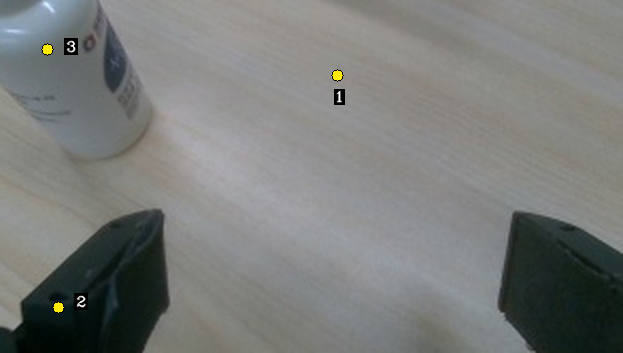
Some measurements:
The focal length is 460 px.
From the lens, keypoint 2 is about 2 inches away.
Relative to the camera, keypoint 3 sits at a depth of 4 inches.
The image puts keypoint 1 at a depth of 6 inches.
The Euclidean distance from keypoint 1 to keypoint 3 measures 3 inches.
